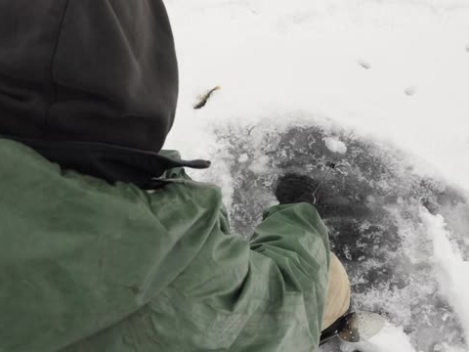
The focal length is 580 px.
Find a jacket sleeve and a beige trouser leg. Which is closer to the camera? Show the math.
Jacket sleeve: pixel (296, 256), depth ~ 118.6 cm
Beige trouser leg: pixel (336, 292), depth ~ 140.4 cm
Comparison: 118.6 < 140.4
Closer: jacket sleeve
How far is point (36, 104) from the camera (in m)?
0.817
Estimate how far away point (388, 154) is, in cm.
180.5
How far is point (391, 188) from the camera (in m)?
1.763
